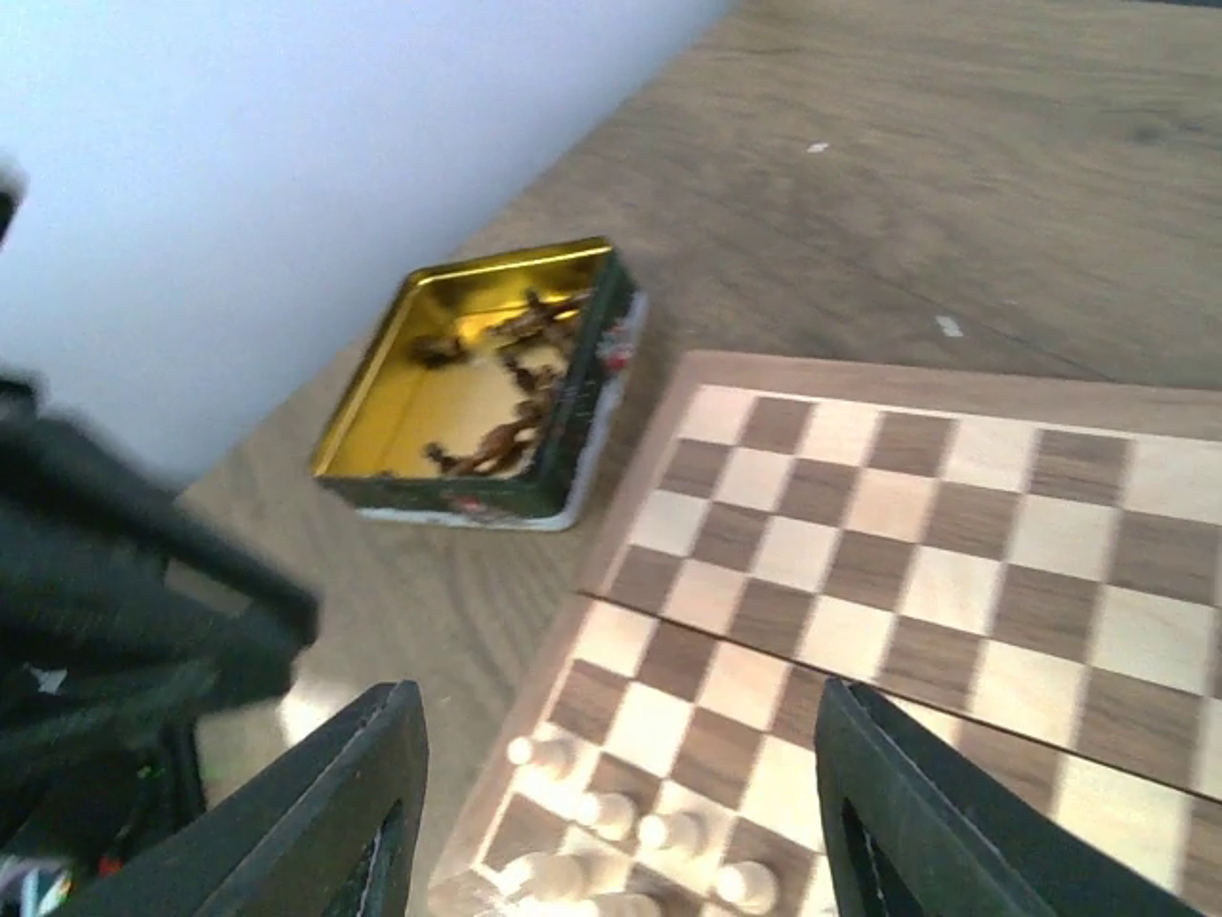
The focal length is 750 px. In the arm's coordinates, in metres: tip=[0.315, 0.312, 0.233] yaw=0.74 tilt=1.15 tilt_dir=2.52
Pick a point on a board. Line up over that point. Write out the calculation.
Board: pixel (990, 549)
Spot straight below the gripper: (873, 911)
Offset right in the image ≈ 0.065 m
Offset up in the image ≈ 0.113 m
Image right, in the arm's axes = (cos(yaw), sin(yaw)) = (cos(0.74), sin(0.74)) = (0.738, 0.674)
Image up, in the arm's axes = (-sin(yaw), cos(yaw)) = (-0.674, 0.738)
Move = offset right × image right + offset up × image up = 0.065 × (0.738, 0.674) + 0.113 × (-0.674, 0.738) = (-0.028, 0.127) m
New position = tip + move = (0.315, 0.312) + (-0.028, 0.127) = (0.287, 0.439) m
Distance to move = √((-0.028)² + 0.127²) = 0.130 m
Lined up before moving (within 0.02 m)? 0.130 ≥ 0.02, so no
